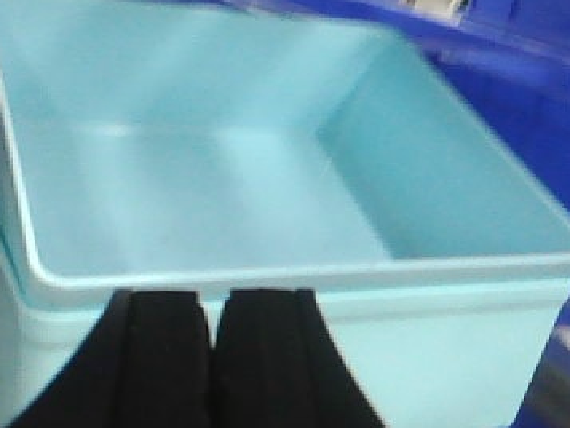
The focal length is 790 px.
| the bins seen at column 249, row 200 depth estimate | 0.560m |
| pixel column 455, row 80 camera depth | 0.793m |
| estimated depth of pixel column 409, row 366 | 0.437m |
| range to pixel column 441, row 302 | 0.420m |
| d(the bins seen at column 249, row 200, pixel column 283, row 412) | 0.465m |
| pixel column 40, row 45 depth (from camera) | 0.515m |
